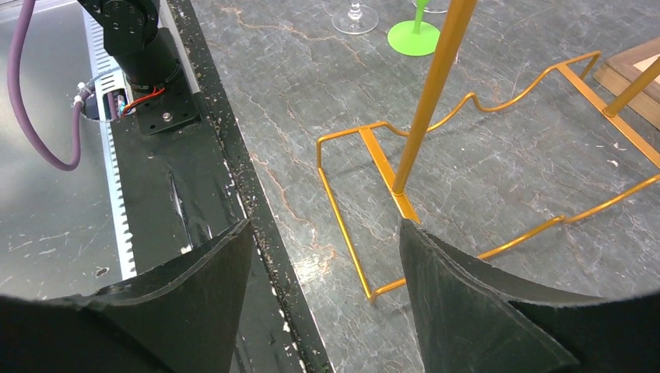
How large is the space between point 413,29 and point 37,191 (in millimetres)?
501

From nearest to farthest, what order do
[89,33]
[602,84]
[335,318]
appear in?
[335,318]
[602,84]
[89,33]

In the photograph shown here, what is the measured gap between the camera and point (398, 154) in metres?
0.37

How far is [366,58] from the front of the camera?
45.1cm

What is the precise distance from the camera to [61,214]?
1.154 ft

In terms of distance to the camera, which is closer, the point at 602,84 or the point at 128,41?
the point at 128,41

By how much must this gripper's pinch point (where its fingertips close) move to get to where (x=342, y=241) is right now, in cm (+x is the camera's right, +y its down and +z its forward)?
(1.5, 3.5, 17.6)

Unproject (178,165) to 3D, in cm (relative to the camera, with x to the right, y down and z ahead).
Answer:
(-16.8, -2.6, 37.6)

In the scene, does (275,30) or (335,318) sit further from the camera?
(275,30)

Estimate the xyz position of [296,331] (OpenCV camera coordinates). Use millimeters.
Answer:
(-28, 123, 287)

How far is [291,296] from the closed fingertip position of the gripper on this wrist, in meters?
0.18

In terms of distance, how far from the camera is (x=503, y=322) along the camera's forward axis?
0.06m

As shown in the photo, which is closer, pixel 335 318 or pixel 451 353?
pixel 451 353

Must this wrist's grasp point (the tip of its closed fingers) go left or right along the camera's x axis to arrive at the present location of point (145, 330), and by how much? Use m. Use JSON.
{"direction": "left", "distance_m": 0.033}

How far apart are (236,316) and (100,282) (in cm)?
26.5

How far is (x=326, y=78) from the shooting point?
43.7 cm

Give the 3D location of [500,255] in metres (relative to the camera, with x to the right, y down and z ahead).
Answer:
(0.160, 0.063, 0.311)

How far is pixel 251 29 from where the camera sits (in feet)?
1.63

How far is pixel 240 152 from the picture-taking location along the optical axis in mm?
385

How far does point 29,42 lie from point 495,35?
68.6 cm

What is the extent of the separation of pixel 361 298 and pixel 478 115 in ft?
0.83

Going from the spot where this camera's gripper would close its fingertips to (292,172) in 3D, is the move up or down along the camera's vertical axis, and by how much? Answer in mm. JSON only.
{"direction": "up", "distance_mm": 34}

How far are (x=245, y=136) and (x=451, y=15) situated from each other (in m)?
0.30

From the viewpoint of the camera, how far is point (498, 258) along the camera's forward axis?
30.9 cm

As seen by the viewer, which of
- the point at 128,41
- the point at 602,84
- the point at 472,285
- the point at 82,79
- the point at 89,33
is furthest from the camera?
the point at 89,33

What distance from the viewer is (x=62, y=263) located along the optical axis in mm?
324

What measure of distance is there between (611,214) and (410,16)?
359mm
